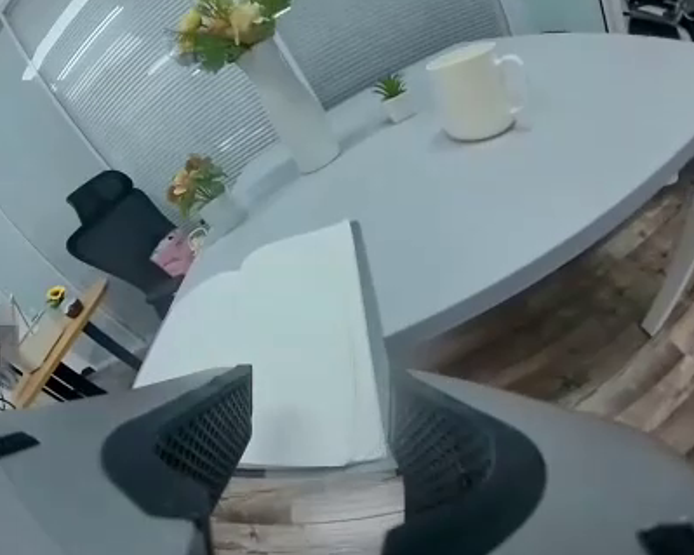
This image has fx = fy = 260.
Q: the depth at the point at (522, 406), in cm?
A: 7.4
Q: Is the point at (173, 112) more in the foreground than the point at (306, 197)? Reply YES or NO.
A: NO.
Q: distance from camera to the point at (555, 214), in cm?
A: 15.2
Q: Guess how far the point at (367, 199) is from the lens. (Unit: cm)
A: 28.4
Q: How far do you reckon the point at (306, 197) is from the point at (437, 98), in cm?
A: 22.3
